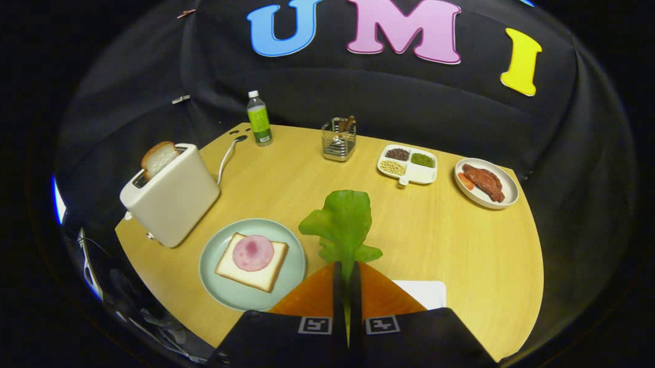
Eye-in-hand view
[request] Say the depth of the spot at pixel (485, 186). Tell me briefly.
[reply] Maybe 38.0 cm.
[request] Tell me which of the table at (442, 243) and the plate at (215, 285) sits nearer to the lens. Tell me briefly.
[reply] The plate.
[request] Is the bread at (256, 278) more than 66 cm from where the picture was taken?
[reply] No.
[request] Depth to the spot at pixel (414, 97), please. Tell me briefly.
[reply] Its depth is about 54.6 cm.
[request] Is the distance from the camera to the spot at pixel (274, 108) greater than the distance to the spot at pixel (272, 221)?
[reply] Yes.
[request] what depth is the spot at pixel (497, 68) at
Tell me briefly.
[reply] Maybe 33.9 cm.
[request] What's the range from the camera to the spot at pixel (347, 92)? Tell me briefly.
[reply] Somewhere near 62.5 cm.
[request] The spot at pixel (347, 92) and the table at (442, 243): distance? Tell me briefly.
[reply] My estimate is 60.0 cm.
